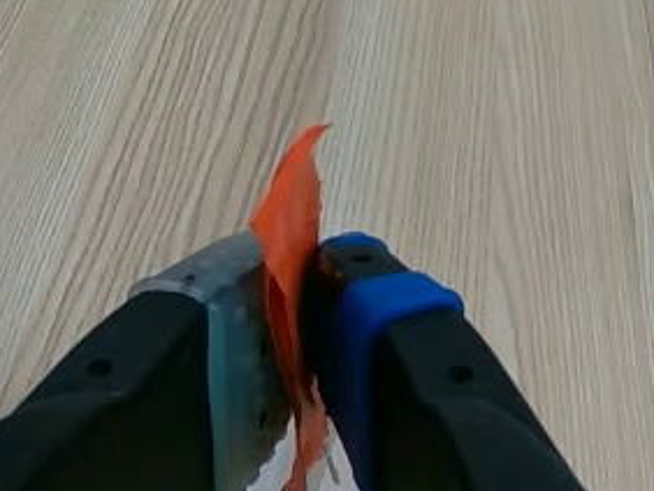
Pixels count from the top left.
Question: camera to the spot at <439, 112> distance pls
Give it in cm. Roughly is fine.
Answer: 39 cm

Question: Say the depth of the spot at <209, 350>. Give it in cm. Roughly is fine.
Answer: 10 cm

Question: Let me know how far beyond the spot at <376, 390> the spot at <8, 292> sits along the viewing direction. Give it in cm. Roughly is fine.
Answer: 20 cm

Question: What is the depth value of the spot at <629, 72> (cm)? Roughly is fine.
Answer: 43 cm

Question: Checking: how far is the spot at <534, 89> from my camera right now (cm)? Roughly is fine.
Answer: 42 cm

